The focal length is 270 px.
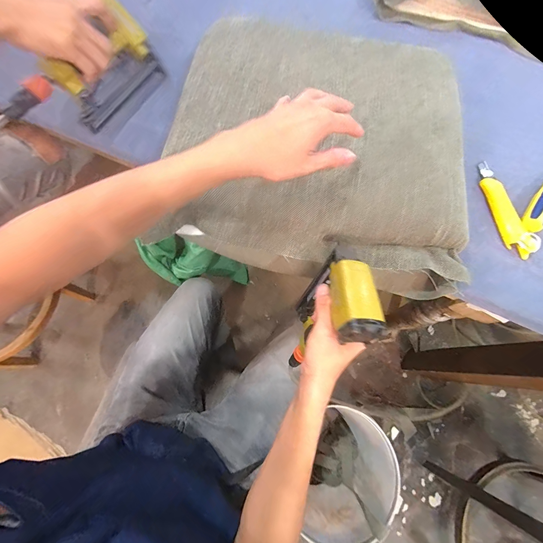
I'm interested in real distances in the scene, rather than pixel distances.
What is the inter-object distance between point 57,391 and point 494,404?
1713mm

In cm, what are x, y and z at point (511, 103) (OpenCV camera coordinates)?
(47.0, -32.9, 53.3)

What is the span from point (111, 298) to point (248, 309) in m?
0.605

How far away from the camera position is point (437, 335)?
1165mm

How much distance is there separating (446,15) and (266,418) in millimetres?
930

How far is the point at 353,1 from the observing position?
0.613 m

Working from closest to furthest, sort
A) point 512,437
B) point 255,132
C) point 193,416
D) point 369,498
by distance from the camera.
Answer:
point 255,132 → point 193,416 → point 369,498 → point 512,437

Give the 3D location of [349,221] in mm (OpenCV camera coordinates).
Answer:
(107, -70, 376)

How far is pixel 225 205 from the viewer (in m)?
0.370

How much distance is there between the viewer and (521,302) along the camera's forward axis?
394mm

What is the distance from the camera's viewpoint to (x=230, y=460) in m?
0.478

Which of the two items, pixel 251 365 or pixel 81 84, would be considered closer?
pixel 81 84

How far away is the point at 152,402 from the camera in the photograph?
1.728ft

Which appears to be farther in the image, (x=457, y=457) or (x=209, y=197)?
(x=457, y=457)

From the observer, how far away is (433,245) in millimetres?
381

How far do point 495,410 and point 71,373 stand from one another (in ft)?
5.472

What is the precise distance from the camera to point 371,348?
113.2cm

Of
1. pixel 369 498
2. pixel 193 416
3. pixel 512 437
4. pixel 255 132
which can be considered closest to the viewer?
pixel 255 132

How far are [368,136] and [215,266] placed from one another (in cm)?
49.9

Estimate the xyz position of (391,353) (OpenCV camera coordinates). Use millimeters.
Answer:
(505, 346, 1148)

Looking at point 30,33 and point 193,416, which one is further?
point 193,416

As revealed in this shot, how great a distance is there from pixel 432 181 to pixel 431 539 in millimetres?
1215

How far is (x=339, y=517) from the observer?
2.468 feet
